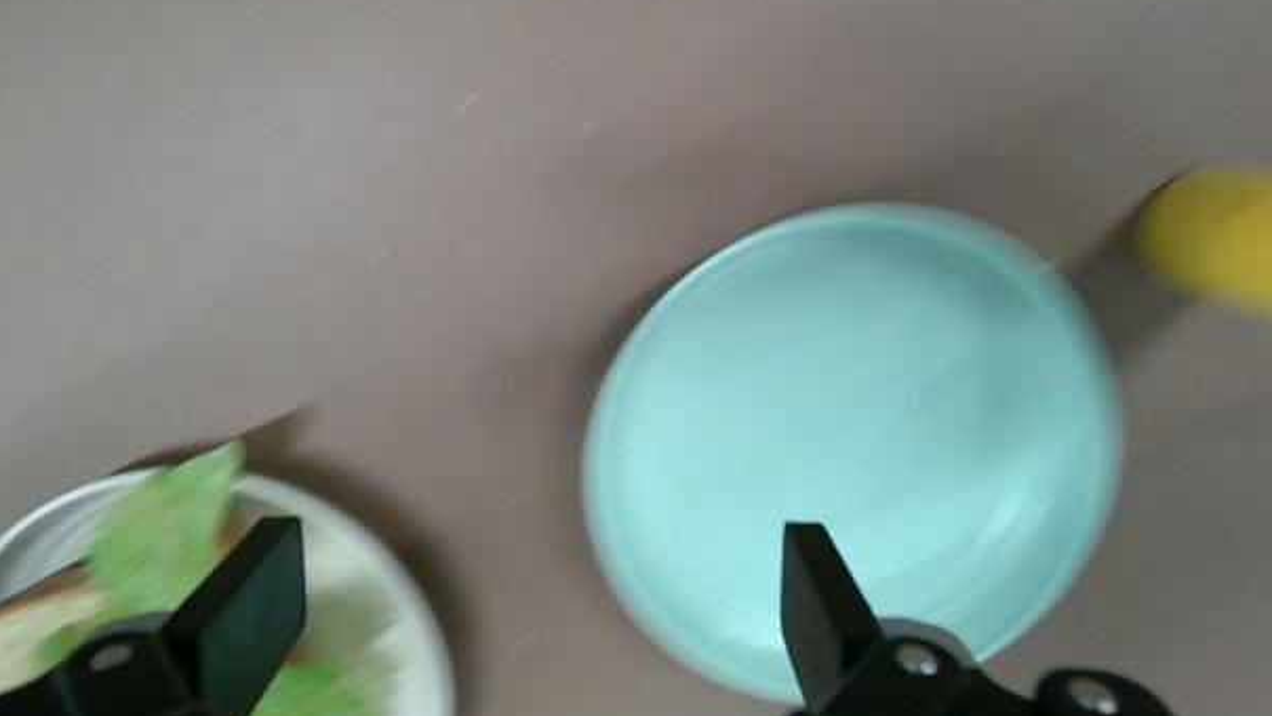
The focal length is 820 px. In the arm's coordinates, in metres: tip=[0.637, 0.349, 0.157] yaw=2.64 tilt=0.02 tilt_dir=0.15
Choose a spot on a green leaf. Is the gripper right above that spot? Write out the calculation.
Green leaf: at (167, 525)
Spot straight below the gripper: (581, 341)
Gap right in the image ≈ -0.153 m
Gap up in the image ≈ -0.061 m
Image right, in the arm's axes = (cos(yaw), sin(yaw)) = (cos(2.64), sin(2.64)) = (-0.877, 0.481)
Image up, in the arm's axes = (-sin(yaw), cos(yaw)) = (-0.481, -0.877)
Move = gap right × image right + gap up × image up = -0.153 × (-0.877, 0.481) + (-0.061) × (-0.481, -0.877) = (0.164, -0.020) m
Goal = tip + move = (0.637, 0.349) + (0.164, -0.020) = (0.801, 0.329) m
Length of the move = √(0.164² + (-0.020)²) = 0.165 m
Lined up (within 0.02 m)? 0.165 ≥ 0.02, so no
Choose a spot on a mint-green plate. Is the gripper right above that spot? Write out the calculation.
Mint-green plate: at (853, 430)
Spot straight below the gripper: (581, 341)
Gap right in the image ≈ 0.108 m
Gap up in the image ≈ -0.037 m
Image right, in the arm's axes = (cos(yaw), sin(yaw)) = (cos(2.64), sin(2.64)) = (-0.877, 0.481)
Image up, in the arm's axes = (-sin(yaw), cos(yaw)) = (-0.481, -0.877)
Move = gap right × image right + gap up × image up = 0.108 × (-0.877, 0.481) + (-0.037) × (-0.481, -0.877) = (-0.077, 0.084) m
Goal = tip + move = (0.637, 0.349) + (-0.077, 0.084) = (0.560, 0.433) m
Length of the move = √((-0.077)² + 0.084²) = 0.114 m
Lined up (within 0.02 m)? 0.114 ≥ 0.02, so no
